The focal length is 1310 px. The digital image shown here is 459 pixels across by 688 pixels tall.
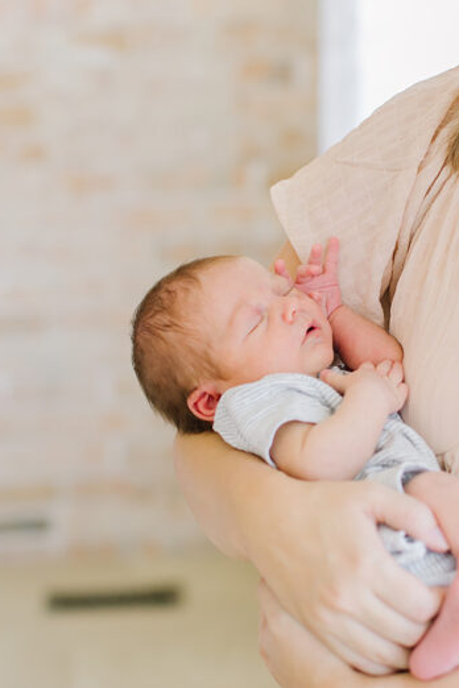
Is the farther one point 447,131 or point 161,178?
point 161,178

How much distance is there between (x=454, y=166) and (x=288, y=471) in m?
0.35

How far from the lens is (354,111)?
97.1 inches

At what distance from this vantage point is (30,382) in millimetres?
3523

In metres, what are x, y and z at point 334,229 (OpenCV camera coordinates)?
(0.12, -0.13, 1.44)

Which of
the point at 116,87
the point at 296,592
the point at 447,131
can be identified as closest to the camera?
the point at 296,592

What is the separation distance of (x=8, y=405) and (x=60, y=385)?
0.49ft

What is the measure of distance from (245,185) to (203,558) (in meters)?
1.03

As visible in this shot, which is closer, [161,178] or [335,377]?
[335,377]

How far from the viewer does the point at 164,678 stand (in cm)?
314

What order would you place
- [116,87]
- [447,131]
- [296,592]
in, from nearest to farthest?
[296,592] < [447,131] < [116,87]

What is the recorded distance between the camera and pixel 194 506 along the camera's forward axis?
1388 millimetres

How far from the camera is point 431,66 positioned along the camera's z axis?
1982 millimetres

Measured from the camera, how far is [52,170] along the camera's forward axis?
3.39 m

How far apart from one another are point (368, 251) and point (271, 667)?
17.9 inches

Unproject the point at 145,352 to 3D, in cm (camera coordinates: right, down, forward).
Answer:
(-9, 1, 146)

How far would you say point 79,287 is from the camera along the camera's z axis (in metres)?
3.45

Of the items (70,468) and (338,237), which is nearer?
(338,237)

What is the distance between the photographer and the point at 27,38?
332 cm

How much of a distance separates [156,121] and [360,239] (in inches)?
79.4

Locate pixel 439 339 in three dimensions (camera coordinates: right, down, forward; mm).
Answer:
(199, -4, 1231)

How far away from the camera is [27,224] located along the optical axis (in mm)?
3425

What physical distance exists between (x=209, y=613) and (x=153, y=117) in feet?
4.19
